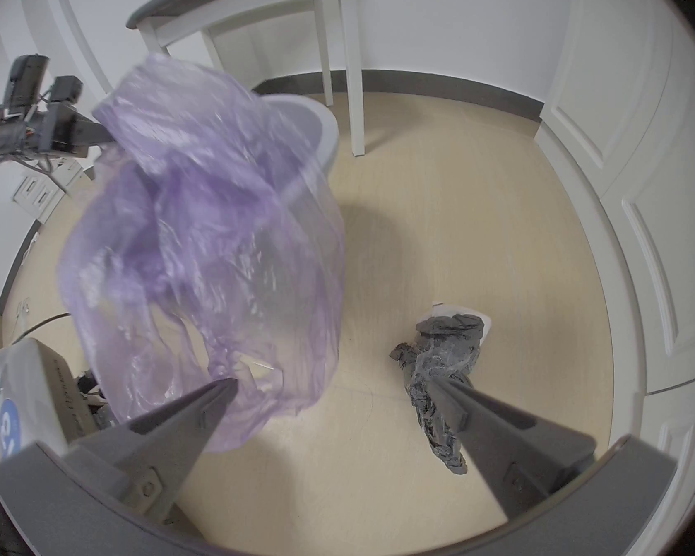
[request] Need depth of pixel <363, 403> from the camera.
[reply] 26.0 cm.
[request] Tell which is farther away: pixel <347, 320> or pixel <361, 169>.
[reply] Pixel <361, 169>.
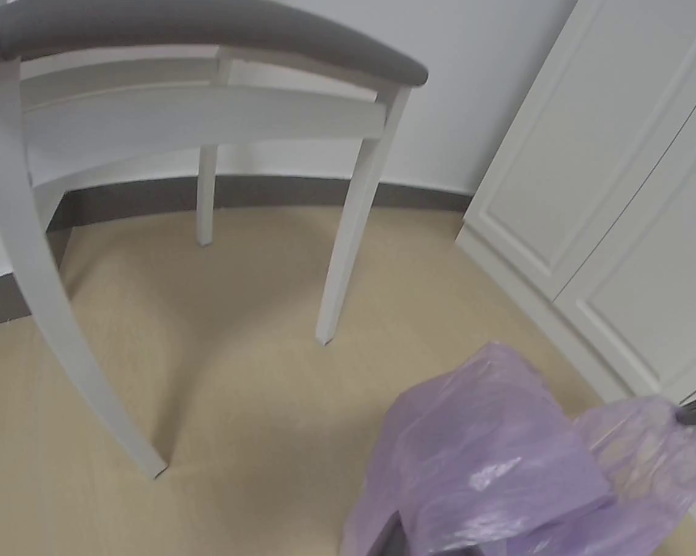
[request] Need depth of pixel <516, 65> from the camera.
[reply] 88.2 cm.
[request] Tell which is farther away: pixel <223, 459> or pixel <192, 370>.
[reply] Pixel <192, 370>.
